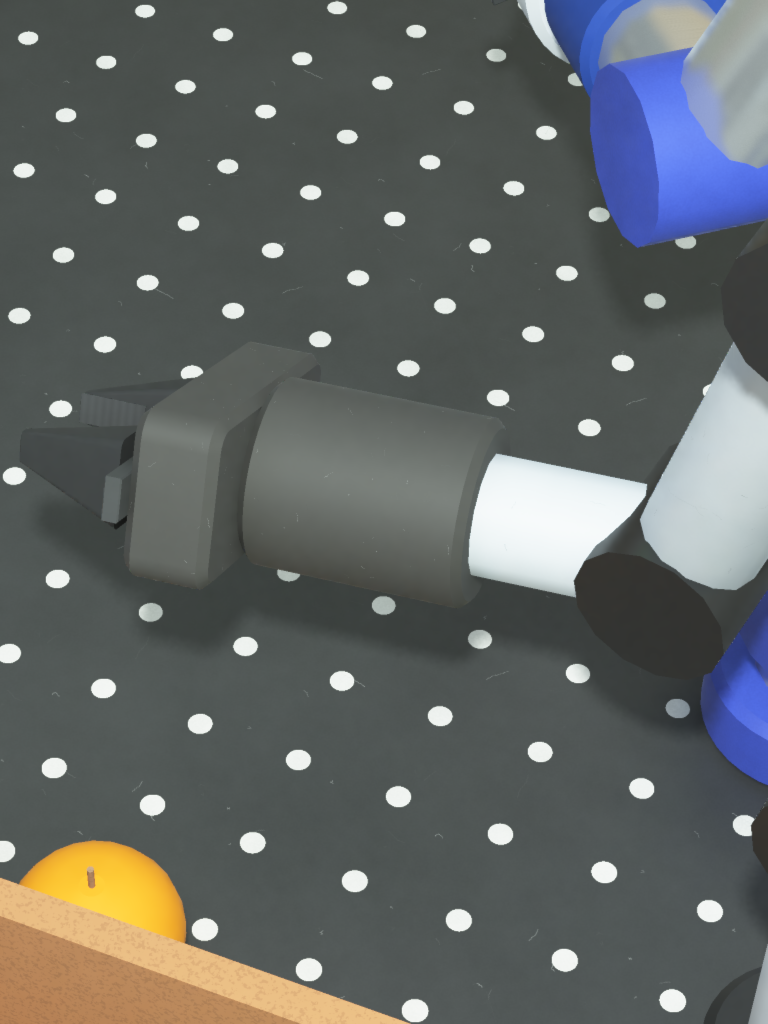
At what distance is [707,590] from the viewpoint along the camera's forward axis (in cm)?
90.0

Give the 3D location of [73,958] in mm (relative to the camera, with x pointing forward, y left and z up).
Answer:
(919, 101, -145)

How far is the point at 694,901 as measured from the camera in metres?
1.070

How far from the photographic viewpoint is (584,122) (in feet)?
4.444

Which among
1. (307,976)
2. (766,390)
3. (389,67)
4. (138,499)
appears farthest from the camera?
(389,67)

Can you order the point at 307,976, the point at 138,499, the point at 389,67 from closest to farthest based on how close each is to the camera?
the point at 138,499, the point at 307,976, the point at 389,67

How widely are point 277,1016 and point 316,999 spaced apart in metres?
0.014

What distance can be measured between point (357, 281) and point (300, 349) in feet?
0.164

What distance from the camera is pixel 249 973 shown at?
2.969 feet

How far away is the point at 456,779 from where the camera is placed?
110.3cm

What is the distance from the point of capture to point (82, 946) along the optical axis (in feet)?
2.988

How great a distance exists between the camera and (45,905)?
919 millimetres

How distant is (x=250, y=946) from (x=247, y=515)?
194 mm

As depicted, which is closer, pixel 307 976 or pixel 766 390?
pixel 766 390

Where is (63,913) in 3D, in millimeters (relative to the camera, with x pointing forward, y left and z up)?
(918, 104, -130)

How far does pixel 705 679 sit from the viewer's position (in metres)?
1.112

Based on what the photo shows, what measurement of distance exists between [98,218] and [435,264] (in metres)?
0.157

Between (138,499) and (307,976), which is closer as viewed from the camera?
(138,499)

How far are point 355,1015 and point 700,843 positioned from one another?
0.765 feet

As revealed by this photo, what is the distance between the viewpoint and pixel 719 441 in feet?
2.675

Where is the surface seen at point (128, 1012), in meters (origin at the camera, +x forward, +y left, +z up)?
(0.931, 0.084, -0.164)

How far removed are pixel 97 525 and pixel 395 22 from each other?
1.153ft
